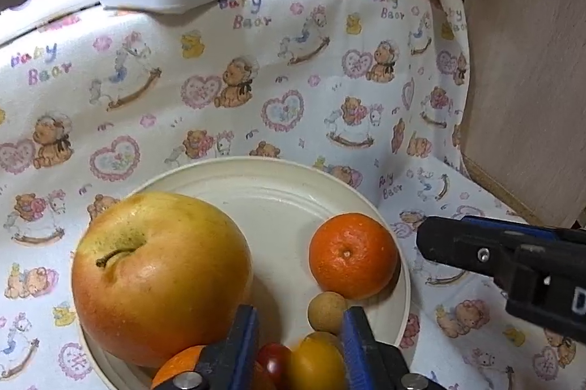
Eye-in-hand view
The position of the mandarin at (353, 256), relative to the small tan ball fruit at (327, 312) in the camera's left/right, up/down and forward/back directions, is 1.4cm to the right, 2.8cm up and 1.0cm forward.
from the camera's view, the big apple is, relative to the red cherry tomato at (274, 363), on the left.
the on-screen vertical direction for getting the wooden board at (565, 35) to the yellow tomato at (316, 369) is down
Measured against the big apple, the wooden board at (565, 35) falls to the right in the image.
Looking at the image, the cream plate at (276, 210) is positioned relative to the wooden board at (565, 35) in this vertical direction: down.
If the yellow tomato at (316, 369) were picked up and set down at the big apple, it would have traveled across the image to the left.
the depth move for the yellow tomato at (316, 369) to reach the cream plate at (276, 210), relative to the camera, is farther
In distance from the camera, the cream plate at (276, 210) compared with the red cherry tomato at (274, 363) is farther.
